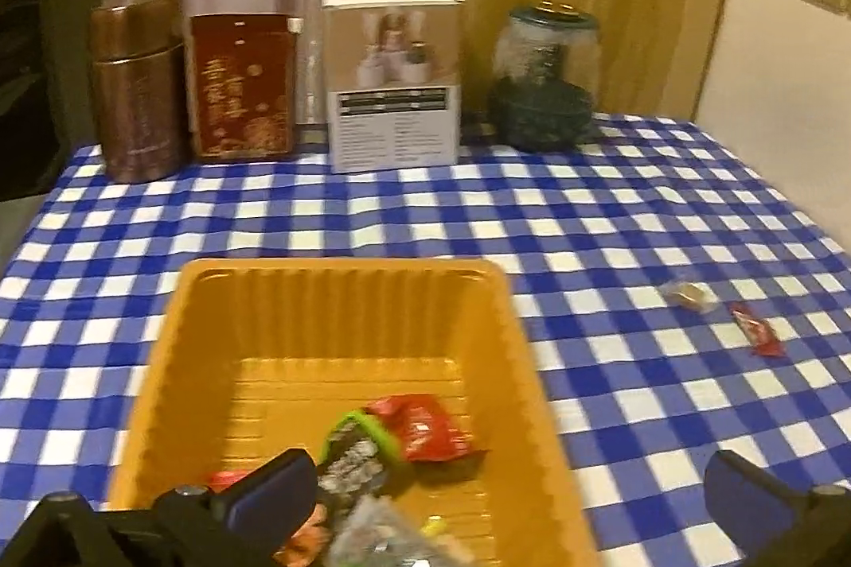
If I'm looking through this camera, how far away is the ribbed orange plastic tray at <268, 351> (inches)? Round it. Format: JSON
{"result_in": 15}
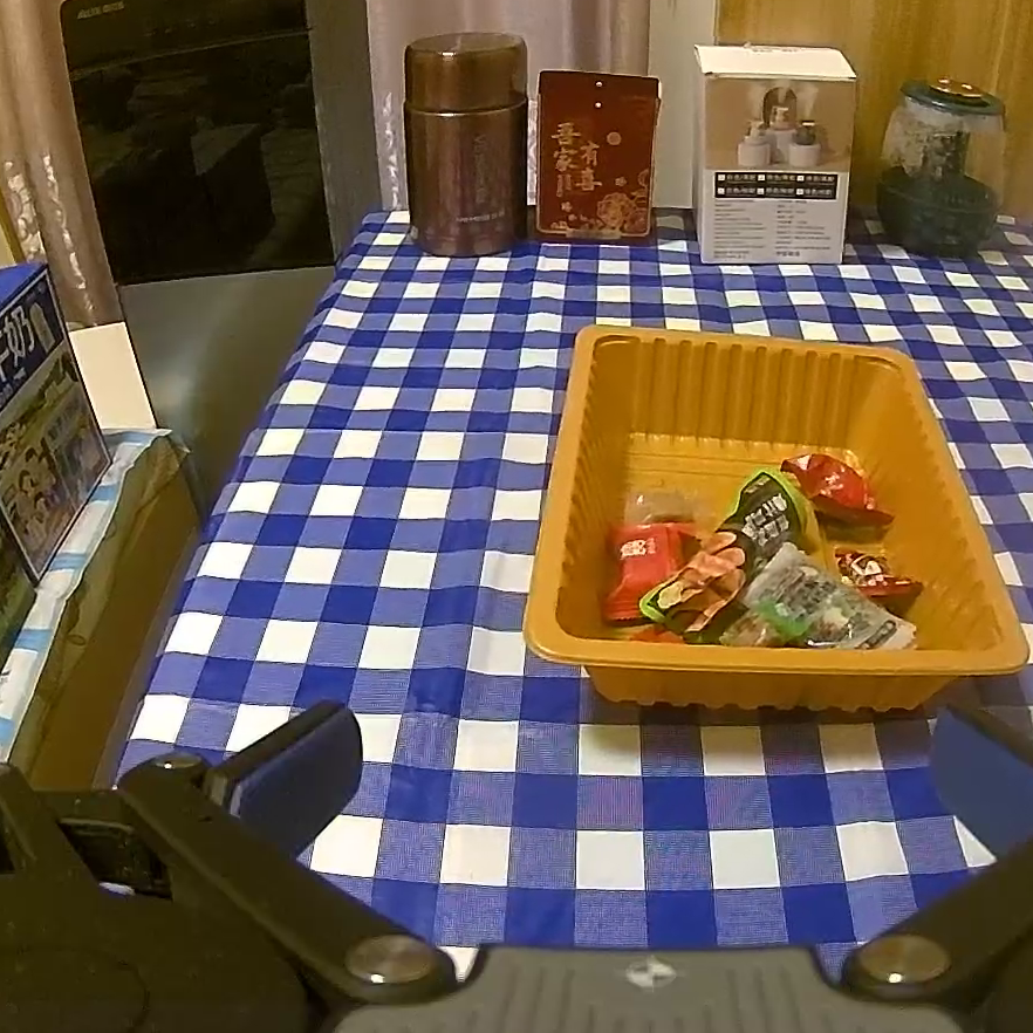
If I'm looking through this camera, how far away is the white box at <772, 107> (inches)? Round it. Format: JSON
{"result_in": 27}
